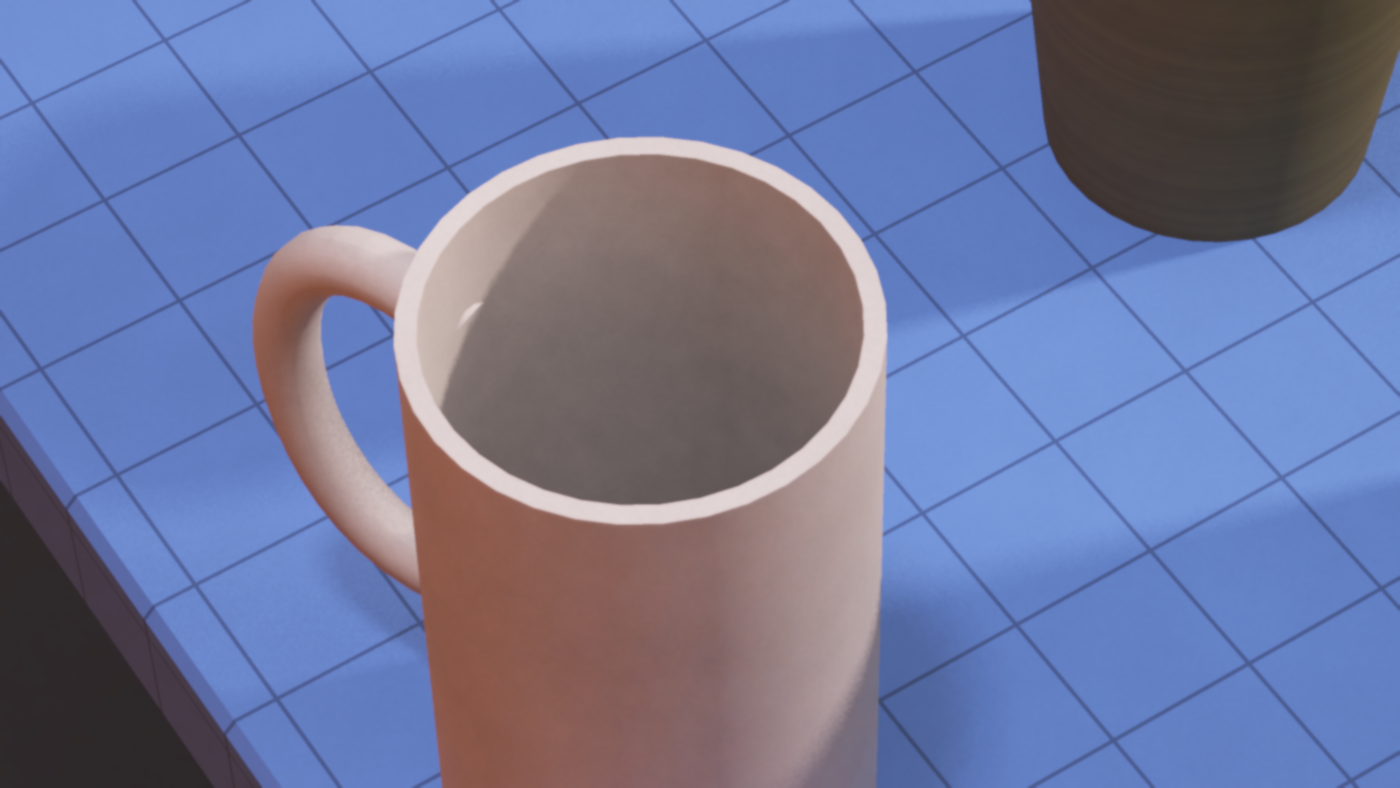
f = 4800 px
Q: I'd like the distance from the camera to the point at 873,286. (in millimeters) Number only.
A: 643
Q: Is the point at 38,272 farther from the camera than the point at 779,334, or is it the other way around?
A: point at 38,272
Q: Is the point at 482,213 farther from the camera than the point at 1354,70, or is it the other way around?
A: point at 1354,70
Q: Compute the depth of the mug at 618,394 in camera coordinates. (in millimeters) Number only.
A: 700
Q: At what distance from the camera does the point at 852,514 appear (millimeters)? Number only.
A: 645
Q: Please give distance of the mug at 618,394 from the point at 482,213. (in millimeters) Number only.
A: 56
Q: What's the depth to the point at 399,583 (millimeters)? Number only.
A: 753
